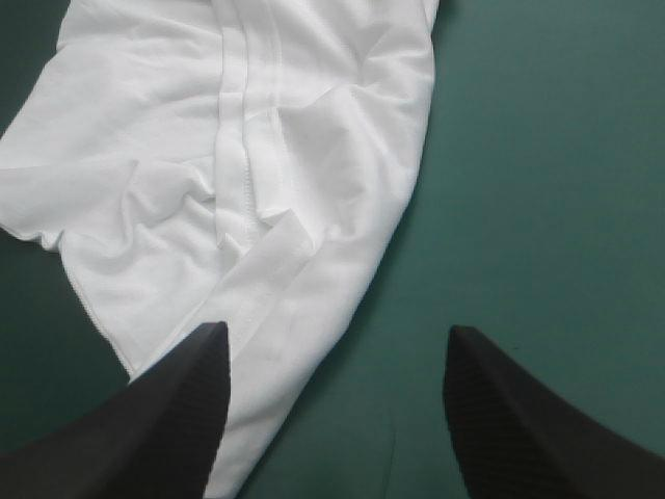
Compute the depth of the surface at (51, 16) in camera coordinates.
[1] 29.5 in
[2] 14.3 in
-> [2] 14.3 in
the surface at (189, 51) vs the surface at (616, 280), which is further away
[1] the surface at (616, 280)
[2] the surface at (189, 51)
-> [2] the surface at (189, 51)
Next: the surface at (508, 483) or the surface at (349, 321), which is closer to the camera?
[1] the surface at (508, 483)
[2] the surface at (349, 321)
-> [1] the surface at (508, 483)
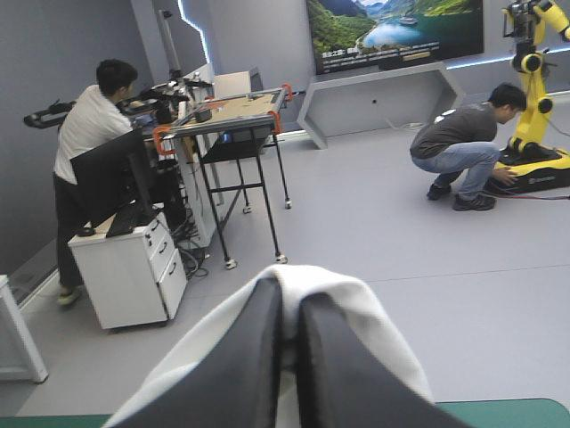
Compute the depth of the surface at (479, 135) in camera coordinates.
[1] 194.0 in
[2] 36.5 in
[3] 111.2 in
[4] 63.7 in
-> [3] 111.2 in
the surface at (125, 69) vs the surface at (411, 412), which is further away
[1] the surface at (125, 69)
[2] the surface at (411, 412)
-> [1] the surface at (125, 69)
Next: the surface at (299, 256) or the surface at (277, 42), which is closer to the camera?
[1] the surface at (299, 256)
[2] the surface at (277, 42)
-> [1] the surface at (299, 256)
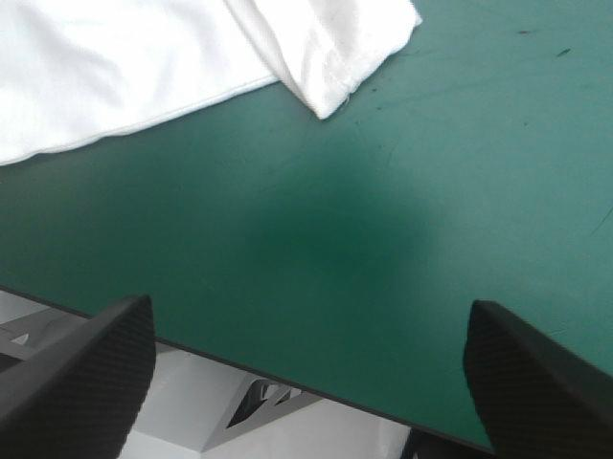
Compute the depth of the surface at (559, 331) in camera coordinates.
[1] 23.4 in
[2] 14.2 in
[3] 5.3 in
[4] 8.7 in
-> [4] 8.7 in
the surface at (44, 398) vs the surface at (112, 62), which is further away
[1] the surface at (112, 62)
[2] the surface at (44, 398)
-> [1] the surface at (112, 62)
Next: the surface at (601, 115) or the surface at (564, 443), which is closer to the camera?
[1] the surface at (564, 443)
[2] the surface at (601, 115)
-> [1] the surface at (564, 443)
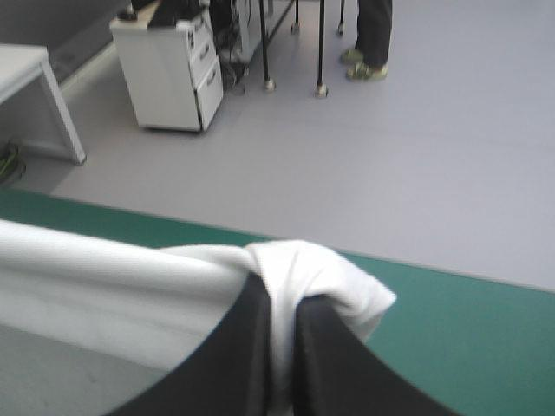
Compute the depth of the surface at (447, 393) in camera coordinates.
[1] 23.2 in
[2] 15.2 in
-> [1] 23.2 in
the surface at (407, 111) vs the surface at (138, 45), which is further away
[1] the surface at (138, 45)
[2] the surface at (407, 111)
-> [2] the surface at (407, 111)
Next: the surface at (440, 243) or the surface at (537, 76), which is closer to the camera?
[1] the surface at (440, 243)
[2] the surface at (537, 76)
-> [1] the surface at (440, 243)
